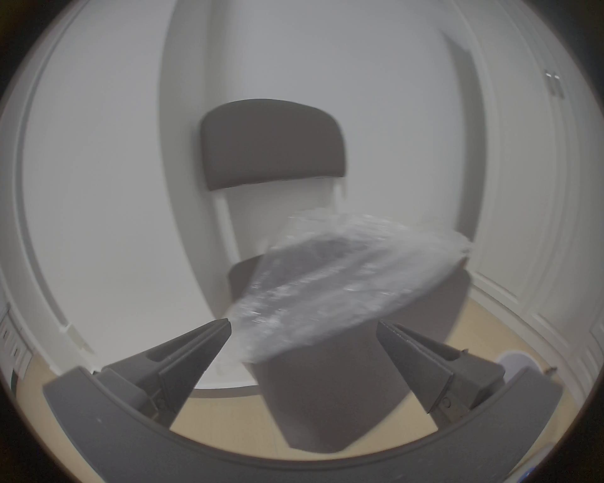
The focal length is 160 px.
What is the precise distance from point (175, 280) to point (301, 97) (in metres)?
0.560

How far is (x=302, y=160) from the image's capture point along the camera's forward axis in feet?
1.214

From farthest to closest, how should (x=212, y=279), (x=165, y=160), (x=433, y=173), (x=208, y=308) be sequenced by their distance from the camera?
1. (x=433, y=173)
2. (x=212, y=279)
3. (x=208, y=308)
4. (x=165, y=160)

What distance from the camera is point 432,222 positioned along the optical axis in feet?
2.342

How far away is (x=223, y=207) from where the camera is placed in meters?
0.328

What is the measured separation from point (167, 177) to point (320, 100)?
1.559ft

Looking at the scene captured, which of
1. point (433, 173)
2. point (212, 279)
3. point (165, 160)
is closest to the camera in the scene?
point (165, 160)

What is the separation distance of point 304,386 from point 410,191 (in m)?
0.754

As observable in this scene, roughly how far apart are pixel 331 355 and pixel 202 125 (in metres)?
0.440

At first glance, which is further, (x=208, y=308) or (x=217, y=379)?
(x=217, y=379)

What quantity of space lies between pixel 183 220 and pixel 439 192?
101.3 centimetres

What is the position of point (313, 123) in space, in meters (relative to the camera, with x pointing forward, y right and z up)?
(0.360, 0.029, 0.305)

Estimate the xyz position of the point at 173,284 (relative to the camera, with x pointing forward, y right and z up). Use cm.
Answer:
(22.3, -21.4, -7.1)

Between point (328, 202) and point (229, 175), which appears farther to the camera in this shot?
point (328, 202)

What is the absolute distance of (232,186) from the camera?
317 mm

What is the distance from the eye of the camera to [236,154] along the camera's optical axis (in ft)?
0.966

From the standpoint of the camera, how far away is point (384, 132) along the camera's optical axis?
480 mm

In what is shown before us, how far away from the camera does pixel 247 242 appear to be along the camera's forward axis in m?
0.493

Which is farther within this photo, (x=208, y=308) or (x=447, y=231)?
(x=447, y=231)

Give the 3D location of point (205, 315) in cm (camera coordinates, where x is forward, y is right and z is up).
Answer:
(25.7, -17.7, -13.6)

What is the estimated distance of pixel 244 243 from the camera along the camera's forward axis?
49.1cm

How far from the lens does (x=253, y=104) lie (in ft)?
0.935

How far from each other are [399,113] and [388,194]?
0.327 meters
